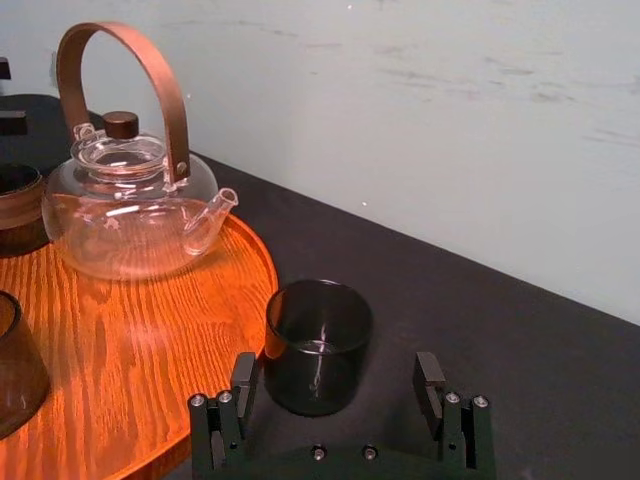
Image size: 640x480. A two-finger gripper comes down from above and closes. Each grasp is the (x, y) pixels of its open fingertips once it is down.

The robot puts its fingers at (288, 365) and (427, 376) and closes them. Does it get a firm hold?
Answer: No

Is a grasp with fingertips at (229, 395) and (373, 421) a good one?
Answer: No

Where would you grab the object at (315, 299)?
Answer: [[250, 337], [383, 355]]

